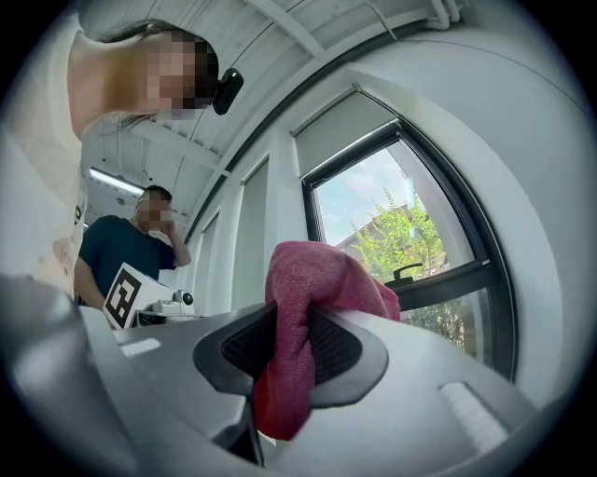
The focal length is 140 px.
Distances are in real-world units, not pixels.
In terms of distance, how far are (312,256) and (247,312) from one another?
6.2cm

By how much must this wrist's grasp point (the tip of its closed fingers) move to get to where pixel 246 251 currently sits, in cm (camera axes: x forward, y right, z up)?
(102.4, -42.8, -6.7)

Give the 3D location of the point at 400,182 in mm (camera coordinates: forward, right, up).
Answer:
(632, 544, 292)

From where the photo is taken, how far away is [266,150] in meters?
1.337

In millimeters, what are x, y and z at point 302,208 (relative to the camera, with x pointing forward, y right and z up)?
(849, 23, 174)

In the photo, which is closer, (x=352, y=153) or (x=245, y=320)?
(x=245, y=320)

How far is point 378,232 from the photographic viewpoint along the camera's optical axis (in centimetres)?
66.1

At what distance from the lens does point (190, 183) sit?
186.9 cm

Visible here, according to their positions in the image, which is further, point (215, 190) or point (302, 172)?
point (215, 190)

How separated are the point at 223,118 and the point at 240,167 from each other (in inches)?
23.54

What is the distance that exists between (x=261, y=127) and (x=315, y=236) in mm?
1335

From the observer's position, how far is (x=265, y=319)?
0.081m

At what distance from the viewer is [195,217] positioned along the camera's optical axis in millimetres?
2455

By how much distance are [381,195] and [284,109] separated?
1.237 metres

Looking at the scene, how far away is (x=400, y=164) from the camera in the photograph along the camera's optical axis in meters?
0.644

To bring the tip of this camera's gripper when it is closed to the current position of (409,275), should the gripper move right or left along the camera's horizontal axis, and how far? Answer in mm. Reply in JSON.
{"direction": "right", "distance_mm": 455}

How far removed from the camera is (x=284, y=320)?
9.2 centimetres

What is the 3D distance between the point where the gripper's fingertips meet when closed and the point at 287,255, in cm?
3.8

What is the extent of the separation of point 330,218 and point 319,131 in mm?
727

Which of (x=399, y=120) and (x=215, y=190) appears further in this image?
(x=215, y=190)

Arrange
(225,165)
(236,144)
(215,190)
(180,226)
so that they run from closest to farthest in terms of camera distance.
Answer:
(236,144)
(225,165)
(215,190)
(180,226)

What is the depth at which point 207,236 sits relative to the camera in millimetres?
2270

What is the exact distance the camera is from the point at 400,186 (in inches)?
24.77

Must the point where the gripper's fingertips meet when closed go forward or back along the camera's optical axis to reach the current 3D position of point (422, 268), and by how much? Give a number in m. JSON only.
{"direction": "forward", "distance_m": 0.353}

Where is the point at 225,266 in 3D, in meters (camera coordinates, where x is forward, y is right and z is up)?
(1.174, -0.664, -0.273)

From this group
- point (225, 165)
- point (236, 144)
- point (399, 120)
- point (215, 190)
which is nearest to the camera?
point (399, 120)

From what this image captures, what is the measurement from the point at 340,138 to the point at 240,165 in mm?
1239
